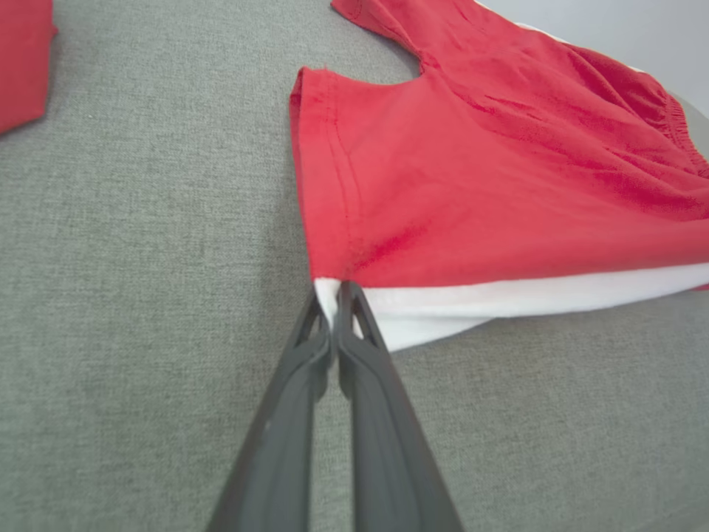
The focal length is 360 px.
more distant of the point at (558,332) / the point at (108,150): The point at (558,332)
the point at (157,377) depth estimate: 4.3 in
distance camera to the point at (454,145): 7.5 in
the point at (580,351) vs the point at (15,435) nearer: The point at (15,435)
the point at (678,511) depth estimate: 6.5 in
